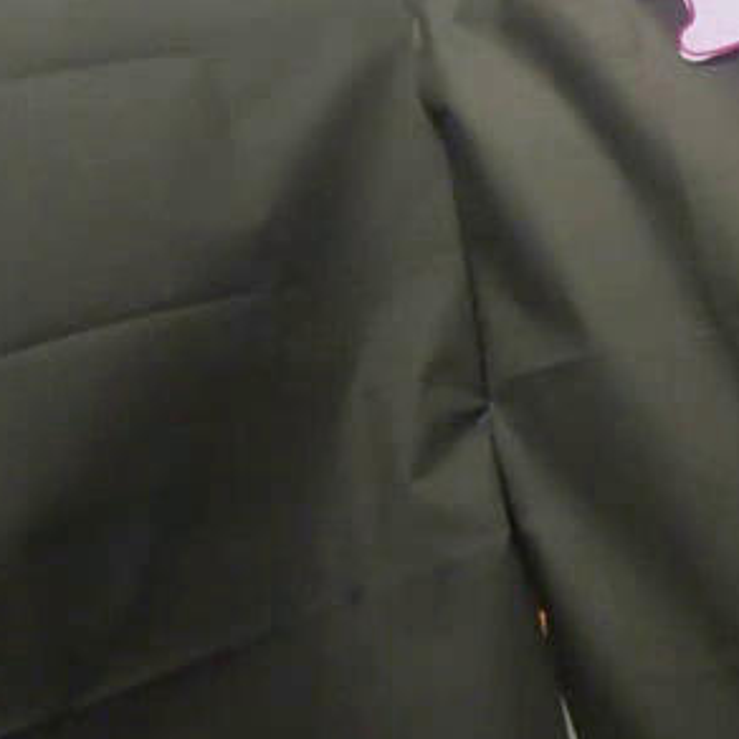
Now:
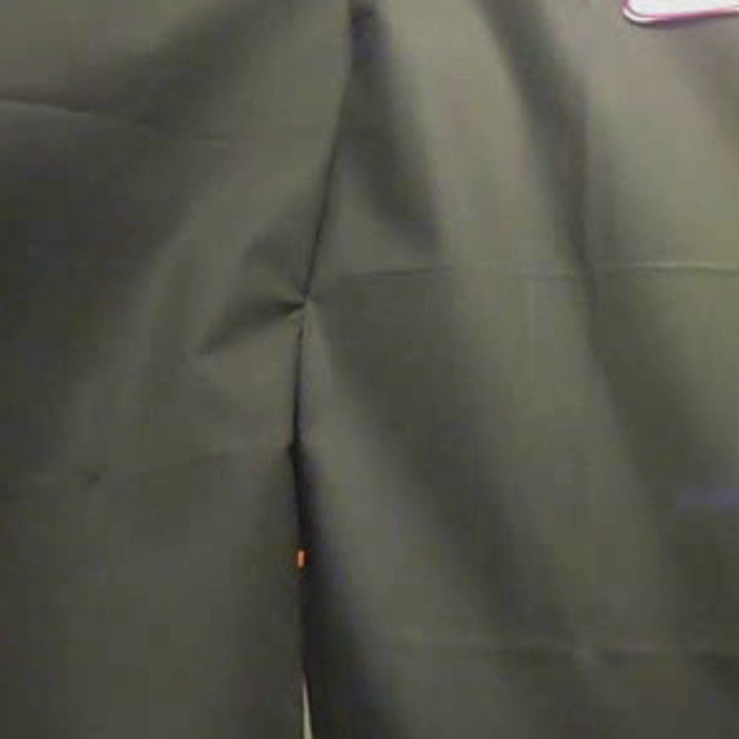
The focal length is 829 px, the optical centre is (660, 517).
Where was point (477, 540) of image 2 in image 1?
[691, 580]
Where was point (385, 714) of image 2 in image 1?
[638, 734]
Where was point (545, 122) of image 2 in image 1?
[644, 187]
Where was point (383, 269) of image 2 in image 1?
[545, 364]
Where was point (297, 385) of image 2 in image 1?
[502, 481]
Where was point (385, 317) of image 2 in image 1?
[562, 402]
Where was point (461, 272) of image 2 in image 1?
[615, 349]
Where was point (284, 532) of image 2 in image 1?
[528, 600]
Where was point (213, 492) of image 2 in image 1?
[460, 583]
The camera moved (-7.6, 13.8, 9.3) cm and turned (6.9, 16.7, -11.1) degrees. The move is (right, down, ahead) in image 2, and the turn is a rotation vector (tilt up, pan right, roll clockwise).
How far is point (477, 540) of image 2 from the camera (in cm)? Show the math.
In image 1: (691, 580)
Lens distortion: too large to triangulate
Estimated depth ≈ 74.6 cm
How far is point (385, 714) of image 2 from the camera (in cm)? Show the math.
In image 1: (638, 734)
Lens distortion: too large to triangulate
Estimated depth ≈ 72.9 cm
